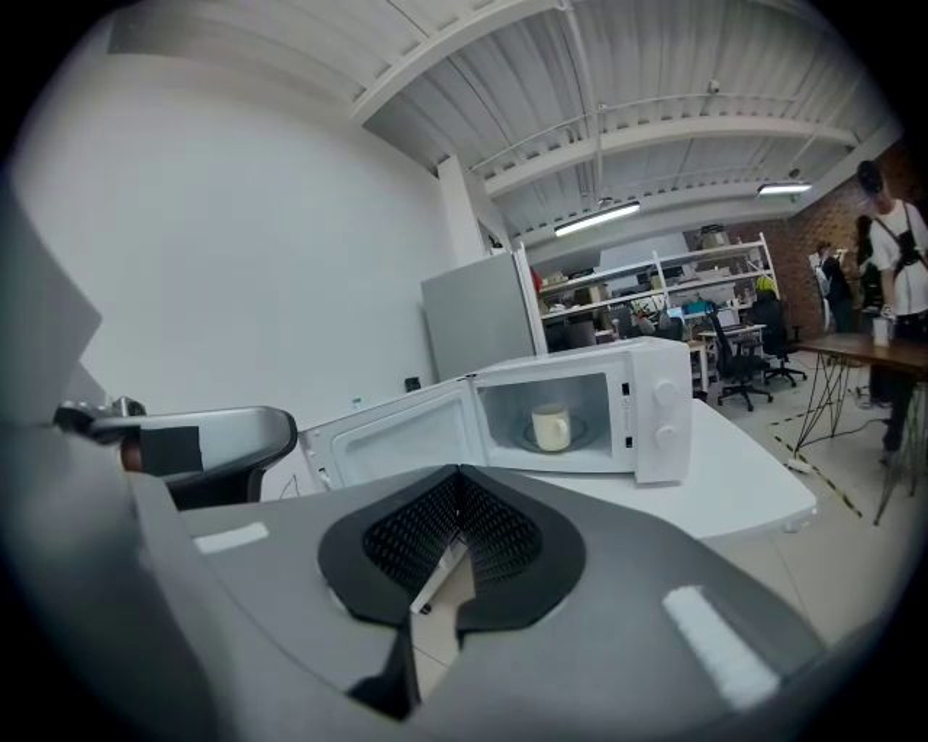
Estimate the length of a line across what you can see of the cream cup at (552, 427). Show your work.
Real size ≈ 8.0 cm
Edge pixels: (532, 430), (570, 425)
Size in the image = √((570 − 532)² + (430 − 425)²) = 38 px
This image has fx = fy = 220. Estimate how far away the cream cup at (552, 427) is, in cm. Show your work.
Distance from the camera = focal length × real size ÷ size in the image = 220 × 8.0 ÷ 38 = 46.3 cm
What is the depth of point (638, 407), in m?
0.289
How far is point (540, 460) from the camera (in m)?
0.429
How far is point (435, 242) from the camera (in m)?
1.393
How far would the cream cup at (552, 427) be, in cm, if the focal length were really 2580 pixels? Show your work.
Distance from the camera = focal length × real size ÷ size in the image = 2580 × 8.0 ÷ 38 = 543.2 cm
